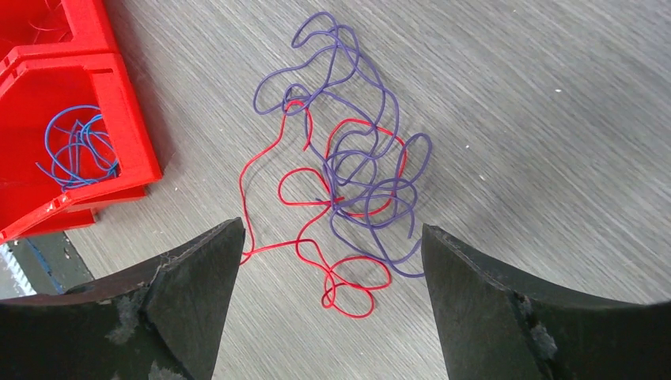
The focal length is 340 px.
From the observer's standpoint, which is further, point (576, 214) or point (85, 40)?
point (85, 40)

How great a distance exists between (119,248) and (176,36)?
0.229 meters

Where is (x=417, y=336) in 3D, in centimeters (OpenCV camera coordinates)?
(5.7, 10.4, 24.4)

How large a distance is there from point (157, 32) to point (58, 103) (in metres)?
0.114

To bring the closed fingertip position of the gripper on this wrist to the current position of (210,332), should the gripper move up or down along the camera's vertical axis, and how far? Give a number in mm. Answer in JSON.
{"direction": "down", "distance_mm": 30}

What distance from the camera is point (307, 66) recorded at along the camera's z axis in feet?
0.847

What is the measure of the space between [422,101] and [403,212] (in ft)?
0.249

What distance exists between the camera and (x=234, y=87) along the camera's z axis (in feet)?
0.940

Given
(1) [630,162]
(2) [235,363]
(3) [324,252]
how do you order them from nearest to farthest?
(1) [630,162], (3) [324,252], (2) [235,363]

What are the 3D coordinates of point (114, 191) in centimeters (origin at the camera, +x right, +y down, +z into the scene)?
(-18.5, 0.1, 28.0)

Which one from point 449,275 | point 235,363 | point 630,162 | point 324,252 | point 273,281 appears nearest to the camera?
point 449,275

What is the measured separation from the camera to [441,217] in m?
0.230

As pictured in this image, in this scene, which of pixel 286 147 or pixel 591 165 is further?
pixel 286 147

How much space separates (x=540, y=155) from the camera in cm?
20.3

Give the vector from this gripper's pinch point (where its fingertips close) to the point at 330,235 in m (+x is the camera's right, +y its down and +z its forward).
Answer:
(-0.003, 0.017, 0.114)

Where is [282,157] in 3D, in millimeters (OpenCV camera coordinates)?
(-44, -27, 274)

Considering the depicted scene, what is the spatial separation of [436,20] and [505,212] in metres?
0.130

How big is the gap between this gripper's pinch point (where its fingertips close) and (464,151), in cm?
11.8

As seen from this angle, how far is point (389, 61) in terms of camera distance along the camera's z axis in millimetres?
233

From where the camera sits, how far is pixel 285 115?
10.26 inches

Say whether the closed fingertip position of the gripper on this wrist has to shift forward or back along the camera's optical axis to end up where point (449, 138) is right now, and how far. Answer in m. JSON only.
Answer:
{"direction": "forward", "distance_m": 0.073}

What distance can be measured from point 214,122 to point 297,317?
181mm

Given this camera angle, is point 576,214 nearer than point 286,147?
Yes

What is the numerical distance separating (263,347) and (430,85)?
0.837ft

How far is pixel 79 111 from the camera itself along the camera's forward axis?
0.340 metres

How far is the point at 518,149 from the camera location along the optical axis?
207mm

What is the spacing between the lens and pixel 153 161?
29.6cm
